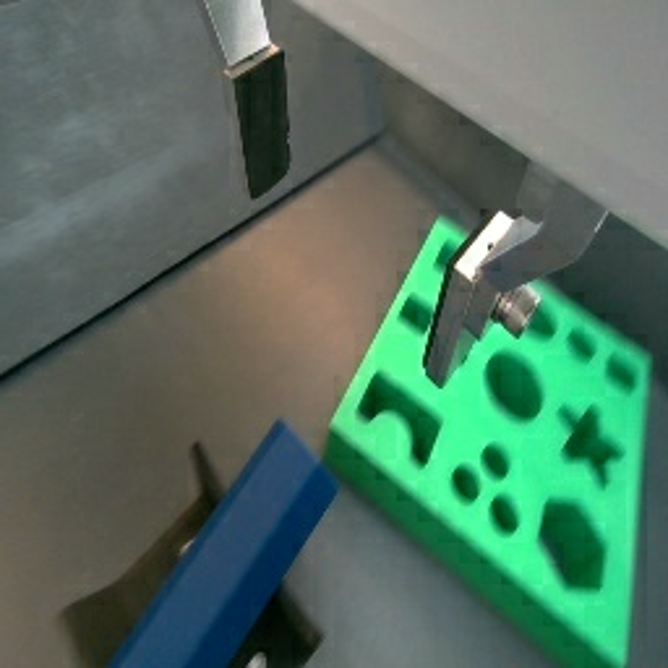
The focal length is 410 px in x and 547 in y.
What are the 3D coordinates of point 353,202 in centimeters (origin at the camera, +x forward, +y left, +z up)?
(50.4, -3.3, 12.2)

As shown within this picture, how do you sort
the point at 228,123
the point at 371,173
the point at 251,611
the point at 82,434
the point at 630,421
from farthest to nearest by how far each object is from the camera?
the point at 371,173 > the point at 228,123 > the point at 630,421 > the point at 82,434 > the point at 251,611

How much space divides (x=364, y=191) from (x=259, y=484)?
36.3cm

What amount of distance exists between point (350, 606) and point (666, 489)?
1.055 ft

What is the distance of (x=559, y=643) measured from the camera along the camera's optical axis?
28.9 centimetres

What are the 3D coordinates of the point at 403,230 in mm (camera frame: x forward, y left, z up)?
(495, -93, 94)

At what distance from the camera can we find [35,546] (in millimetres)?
288

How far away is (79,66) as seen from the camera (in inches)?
14.22

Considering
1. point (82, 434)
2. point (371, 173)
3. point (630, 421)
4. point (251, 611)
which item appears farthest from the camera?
point (371, 173)

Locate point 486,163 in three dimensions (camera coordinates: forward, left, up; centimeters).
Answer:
(50.1, -19.8, 15.9)

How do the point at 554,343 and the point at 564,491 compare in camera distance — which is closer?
the point at 564,491

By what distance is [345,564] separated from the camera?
1.030ft

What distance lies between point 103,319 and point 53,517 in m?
0.138

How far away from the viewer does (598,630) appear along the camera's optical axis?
27.2 centimetres

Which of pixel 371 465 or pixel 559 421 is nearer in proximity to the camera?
pixel 371 465

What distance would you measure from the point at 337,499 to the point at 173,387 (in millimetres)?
161

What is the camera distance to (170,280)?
409mm

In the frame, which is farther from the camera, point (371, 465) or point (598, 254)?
point (598, 254)

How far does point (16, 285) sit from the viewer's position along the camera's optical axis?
0.337 meters

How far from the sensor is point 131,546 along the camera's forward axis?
297 millimetres

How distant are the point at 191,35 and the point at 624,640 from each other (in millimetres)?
535

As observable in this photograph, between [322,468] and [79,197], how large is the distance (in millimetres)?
297

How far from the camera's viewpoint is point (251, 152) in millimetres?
156
